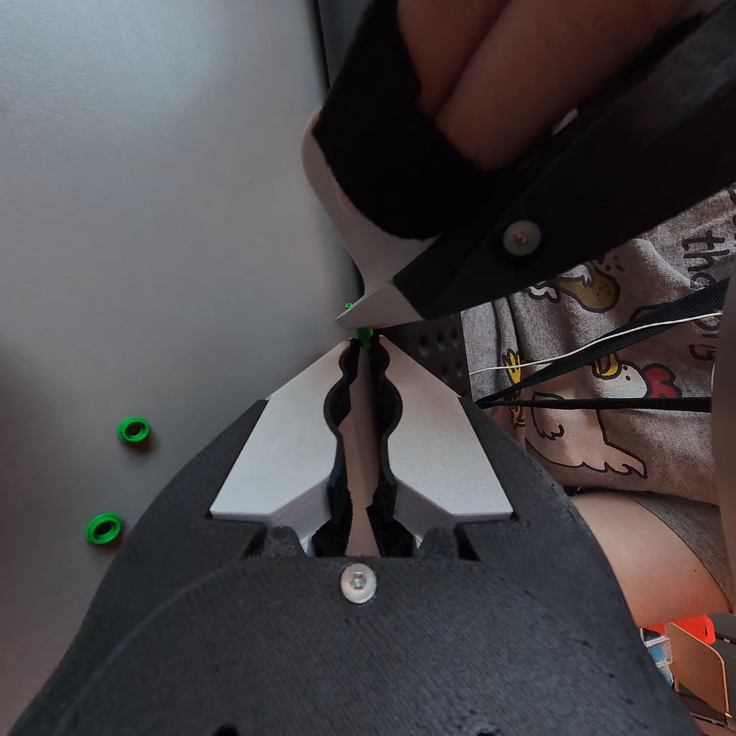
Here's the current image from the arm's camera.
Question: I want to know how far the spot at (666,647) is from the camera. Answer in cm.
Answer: 176.4

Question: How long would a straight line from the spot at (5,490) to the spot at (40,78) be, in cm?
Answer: 11.1

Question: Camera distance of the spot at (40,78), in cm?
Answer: 8.6

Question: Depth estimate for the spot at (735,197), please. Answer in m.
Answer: 0.187

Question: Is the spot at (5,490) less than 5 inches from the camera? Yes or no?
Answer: yes

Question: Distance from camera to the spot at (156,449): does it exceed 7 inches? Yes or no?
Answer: no

